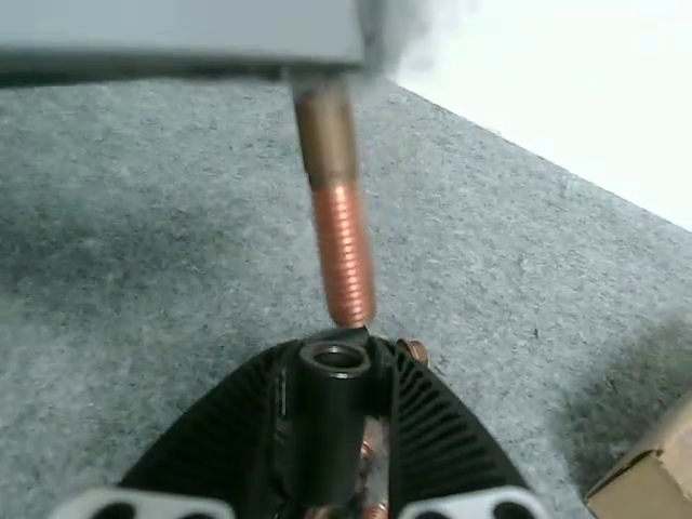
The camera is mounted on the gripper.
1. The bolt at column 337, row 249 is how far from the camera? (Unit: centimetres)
9.4 centimetres
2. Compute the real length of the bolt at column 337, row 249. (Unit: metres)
0.048 metres
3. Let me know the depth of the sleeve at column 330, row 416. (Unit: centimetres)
10.6 centimetres
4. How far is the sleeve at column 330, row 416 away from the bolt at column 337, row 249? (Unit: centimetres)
3.8 centimetres
